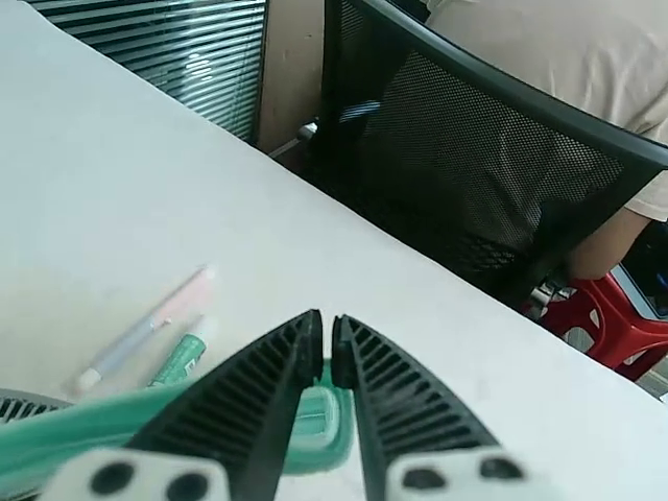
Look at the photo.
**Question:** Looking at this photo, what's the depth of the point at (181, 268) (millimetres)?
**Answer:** 376

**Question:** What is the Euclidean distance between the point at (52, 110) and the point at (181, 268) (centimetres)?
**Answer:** 21.4

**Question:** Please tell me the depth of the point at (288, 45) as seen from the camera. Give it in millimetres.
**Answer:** 1220

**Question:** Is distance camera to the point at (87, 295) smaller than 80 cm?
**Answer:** Yes.

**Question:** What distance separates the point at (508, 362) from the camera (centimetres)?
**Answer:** 42.2

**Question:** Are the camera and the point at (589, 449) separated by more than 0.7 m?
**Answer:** No.

